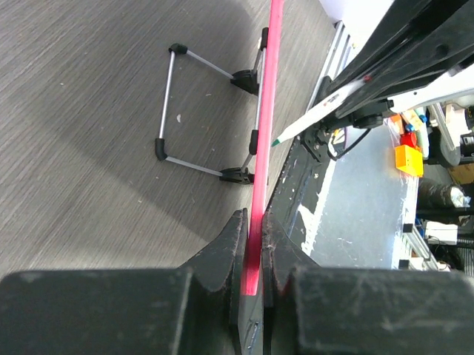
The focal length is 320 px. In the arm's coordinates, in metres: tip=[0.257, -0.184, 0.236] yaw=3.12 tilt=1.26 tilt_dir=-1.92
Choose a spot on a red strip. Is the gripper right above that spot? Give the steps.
Red strip: pixel (258, 201)
Going straight down, the gripper lands at: (86, 238)
Offset right in the image ≈ -0.008 m, ignoring height (the point only appears right of the landing spot because of the viewpoint)
Offset up in the image ≈ 0.005 m
Image right, in the arm's axes = (cos(yaw), sin(yaw)) = (cos(3.12), sin(3.12)) = (-1.000, 0.022)
Image up, in the arm's axes = (-sin(yaw), cos(yaw)) = (-0.022, -1.000)
Move = offset right * image right + offset up * image up = -0.008 * (-1.000, 0.022) + 0.005 * (-0.022, -1.000) = (0.008, -0.005) m
New position = tip + move = (0.257, -0.184) + (0.008, -0.005) = (0.265, -0.189) m
Distance to move = sqrt(0.008^2 + (-0.005)^2) = 0.009 m
Lined up (within 0.02 m)? 0.009 < 0.02, so yes
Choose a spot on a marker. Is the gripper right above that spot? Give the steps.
Marker: pixel (332, 101)
Going straight down, the gripper lands at: (86, 238)
Offset right in the image ≈ 0.078 m
Offset up in the image ≈ 0.089 m
Image right, in the arm's axes = (cos(yaw), sin(yaw)) = (cos(3.12), sin(3.12)) = (-1.000, 0.022)
Image up, in the arm's axes = (-sin(yaw), cos(yaw)) = (-0.022, -1.000)
Move = offset right * image right + offset up * image up = 0.078 * (-1.000, 0.022) + 0.089 * (-0.022, -1.000) = (-0.080, -0.087) m
New position = tip + move = (0.257, -0.184) + (-0.080, -0.087) = (0.177, -0.271) m
Distance to move = sqrt((-0.080)^2 + (-0.087)^2) = 0.118 m
Lined up (within 0.02 m)? 0.118 >= 0.02, so no
